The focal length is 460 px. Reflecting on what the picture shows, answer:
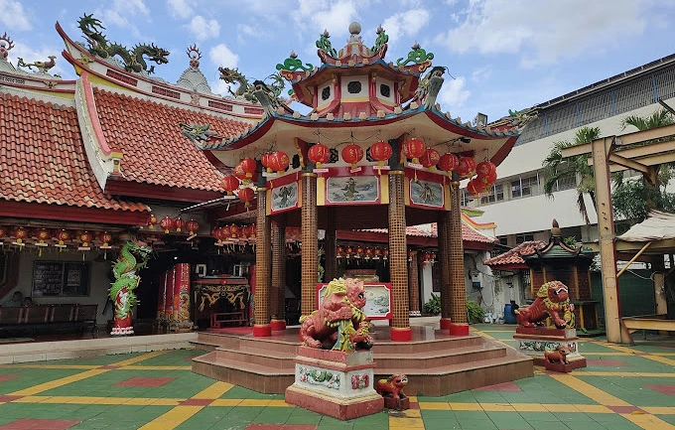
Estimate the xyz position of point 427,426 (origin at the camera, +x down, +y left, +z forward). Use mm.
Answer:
(2695, -1145, 5848)

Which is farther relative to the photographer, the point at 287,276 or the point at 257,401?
the point at 287,276

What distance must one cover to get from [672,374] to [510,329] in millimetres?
9424

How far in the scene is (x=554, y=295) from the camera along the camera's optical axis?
10016mm

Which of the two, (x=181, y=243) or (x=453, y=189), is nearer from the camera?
(x=453, y=189)

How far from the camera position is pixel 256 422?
6059 mm

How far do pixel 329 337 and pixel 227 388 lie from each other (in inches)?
92.1

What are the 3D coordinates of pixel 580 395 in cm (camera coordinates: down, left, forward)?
(292, -392, 741)

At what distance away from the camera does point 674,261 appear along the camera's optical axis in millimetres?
17453

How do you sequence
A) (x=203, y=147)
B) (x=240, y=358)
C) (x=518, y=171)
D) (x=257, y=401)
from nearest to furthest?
(x=257, y=401) < (x=240, y=358) < (x=203, y=147) < (x=518, y=171)

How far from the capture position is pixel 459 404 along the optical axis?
6.88m

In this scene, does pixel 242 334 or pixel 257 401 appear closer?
pixel 257 401

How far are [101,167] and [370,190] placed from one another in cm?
810

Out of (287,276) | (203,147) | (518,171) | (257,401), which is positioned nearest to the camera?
(257,401)

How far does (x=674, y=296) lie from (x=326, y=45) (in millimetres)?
14722

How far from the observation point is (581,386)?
809cm

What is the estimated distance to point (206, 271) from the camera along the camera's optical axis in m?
15.8

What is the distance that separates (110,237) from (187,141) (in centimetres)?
534

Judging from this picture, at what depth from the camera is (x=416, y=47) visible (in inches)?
431

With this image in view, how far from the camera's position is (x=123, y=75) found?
678 inches

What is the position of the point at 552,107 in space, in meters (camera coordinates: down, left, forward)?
(-6.70, -13.44, 28.69)

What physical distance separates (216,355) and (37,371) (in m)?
3.96

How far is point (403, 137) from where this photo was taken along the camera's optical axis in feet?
31.0
